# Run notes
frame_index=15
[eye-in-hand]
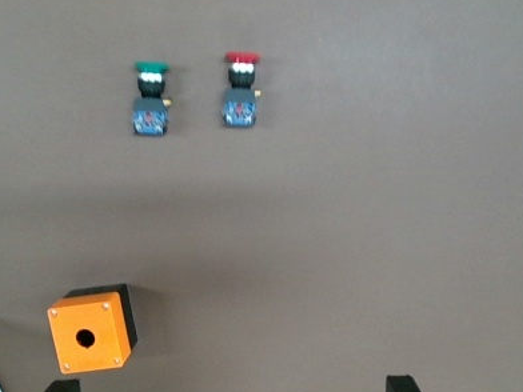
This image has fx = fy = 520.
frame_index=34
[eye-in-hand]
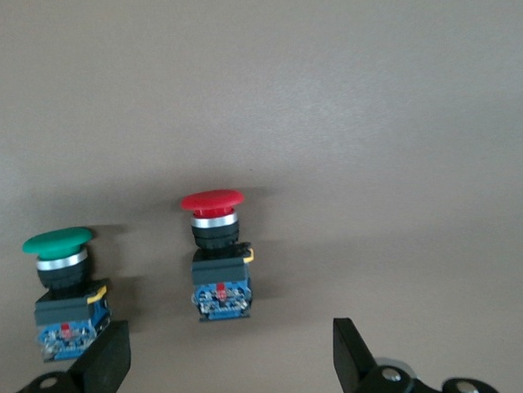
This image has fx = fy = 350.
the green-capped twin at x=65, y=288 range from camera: 21.5 centimeters
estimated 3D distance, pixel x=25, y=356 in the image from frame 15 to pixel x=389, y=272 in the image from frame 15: 45.9 centimeters
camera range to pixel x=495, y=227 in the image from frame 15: 59.6 centimeters
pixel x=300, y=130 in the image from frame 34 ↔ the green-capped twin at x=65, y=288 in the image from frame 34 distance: 18.3 centimeters
